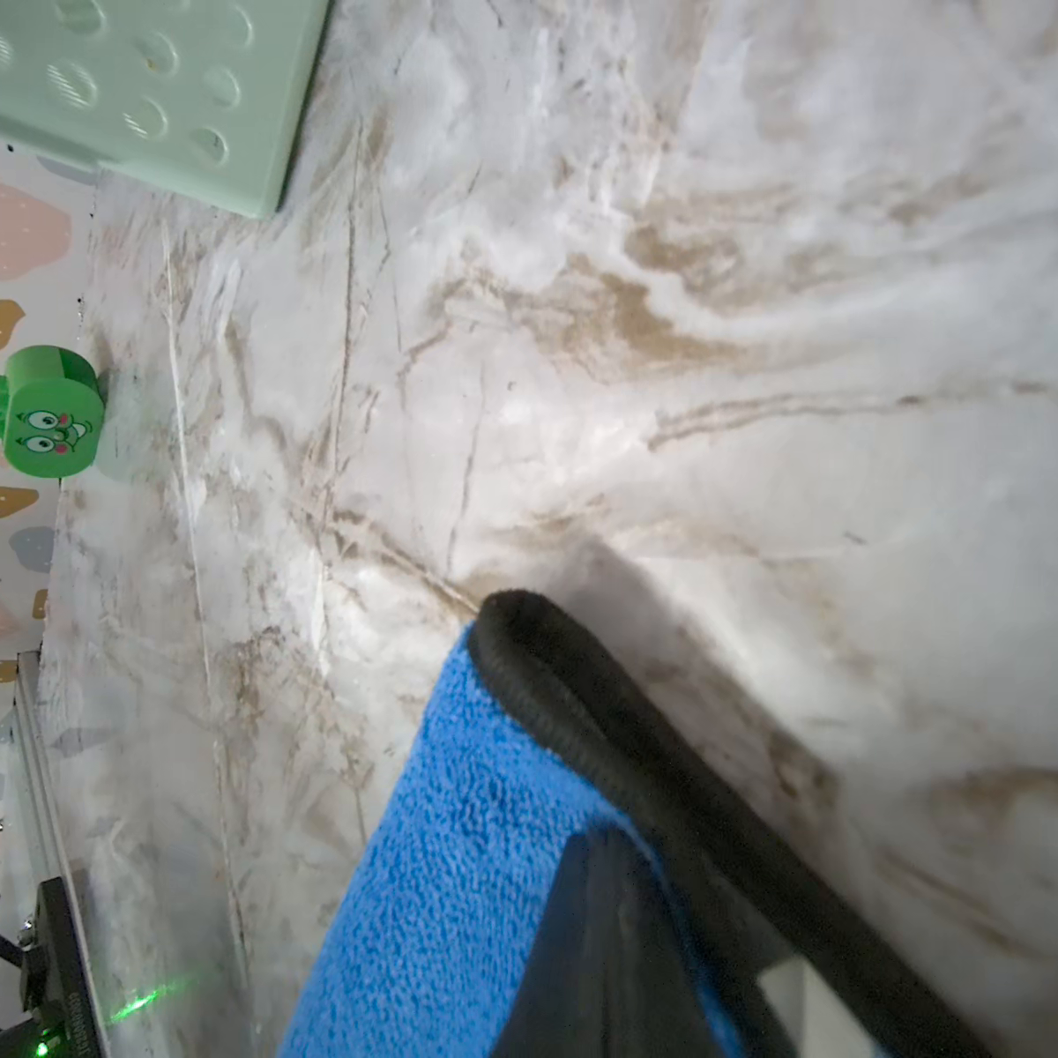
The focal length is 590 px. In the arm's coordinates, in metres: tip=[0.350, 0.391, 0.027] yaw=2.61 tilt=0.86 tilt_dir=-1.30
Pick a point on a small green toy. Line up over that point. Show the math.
Small green toy: pixel (48, 406)
Going straight down, the gripper lands at: (631, 851)
Gap right in the image ~ -0.364 m
Gap up in the image ~ 0.128 m
Image right, in the arm's axes = (cos(yaw), sin(yaw)) = (cos(2.61), sin(2.61)) = (-0.862, 0.507)
Image up, in the arm's axes = (-sin(yaw), cos(yaw)) = (-0.507, -0.862)
Move = gap right * image right + gap up * image up = -0.364 * (-0.862, 0.507) + 0.128 * (-0.507, -0.862) = (0.249, -0.295) m
Goal = tip + move = (0.350, 0.391) + (0.249, -0.295) = (0.599, 0.096) m
Distance to move = sqrt(0.249**2 + (-0.295)**2) = 0.386 m
Lined up already (within 0.02 m)? 0.386 >= 0.02, so no
